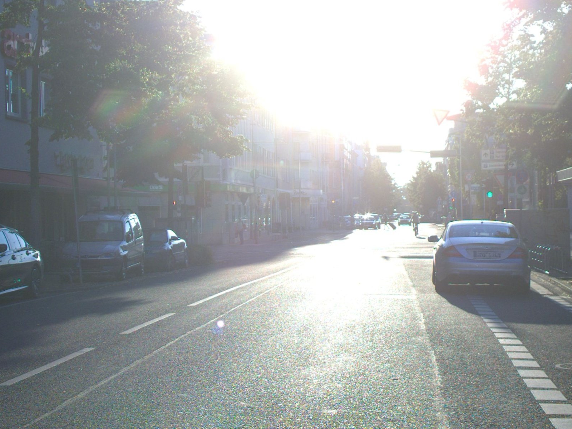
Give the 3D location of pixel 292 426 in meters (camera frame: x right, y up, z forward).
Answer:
(0.05, -1.62, 9.42)

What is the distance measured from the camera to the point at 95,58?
25.9 m

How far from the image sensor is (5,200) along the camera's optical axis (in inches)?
1405

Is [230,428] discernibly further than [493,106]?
No

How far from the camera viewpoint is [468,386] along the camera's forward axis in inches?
468

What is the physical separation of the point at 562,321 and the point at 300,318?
4.27m

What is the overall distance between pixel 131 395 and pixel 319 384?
185cm

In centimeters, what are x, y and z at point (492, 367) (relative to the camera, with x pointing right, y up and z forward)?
(224, -164, 1331)

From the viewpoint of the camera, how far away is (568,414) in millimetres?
10056

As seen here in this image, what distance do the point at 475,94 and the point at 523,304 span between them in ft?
81.1

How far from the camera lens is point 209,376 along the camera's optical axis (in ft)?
40.3

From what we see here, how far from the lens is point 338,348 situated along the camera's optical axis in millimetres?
14881

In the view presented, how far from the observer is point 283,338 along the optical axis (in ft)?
52.9

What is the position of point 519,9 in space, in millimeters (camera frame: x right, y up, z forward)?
(5095, 4455, 26812)

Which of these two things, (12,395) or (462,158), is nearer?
(12,395)

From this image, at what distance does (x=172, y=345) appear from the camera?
1535 cm

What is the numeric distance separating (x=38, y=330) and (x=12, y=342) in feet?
6.63

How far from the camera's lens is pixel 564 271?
33365 millimetres

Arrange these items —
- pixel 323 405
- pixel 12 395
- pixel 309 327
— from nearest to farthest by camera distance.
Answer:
1. pixel 323 405
2. pixel 12 395
3. pixel 309 327

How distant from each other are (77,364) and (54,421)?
3.83 metres

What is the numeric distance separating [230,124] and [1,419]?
3233 cm

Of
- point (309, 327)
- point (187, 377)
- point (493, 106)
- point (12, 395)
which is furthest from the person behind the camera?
point (493, 106)

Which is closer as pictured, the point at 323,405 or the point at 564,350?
the point at 323,405
